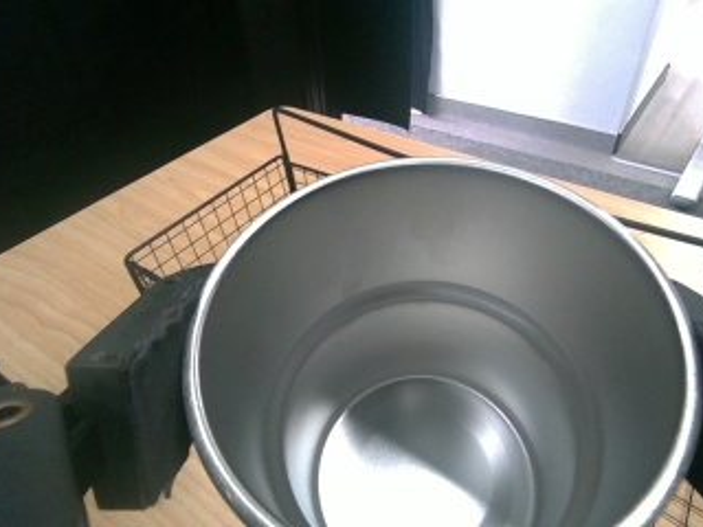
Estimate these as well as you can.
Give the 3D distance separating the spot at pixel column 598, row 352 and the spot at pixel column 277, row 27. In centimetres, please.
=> Roughly 162.7 centimetres.
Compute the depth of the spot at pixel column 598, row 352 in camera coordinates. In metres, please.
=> Roughly 0.086 metres.
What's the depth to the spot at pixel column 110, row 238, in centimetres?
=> The depth is 45.1 centimetres.
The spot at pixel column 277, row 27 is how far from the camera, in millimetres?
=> The camera is 1499 millimetres from the spot at pixel column 277, row 27.
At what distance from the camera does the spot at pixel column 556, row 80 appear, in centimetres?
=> The depth is 176.6 centimetres.
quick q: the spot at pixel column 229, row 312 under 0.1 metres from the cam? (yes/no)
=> yes
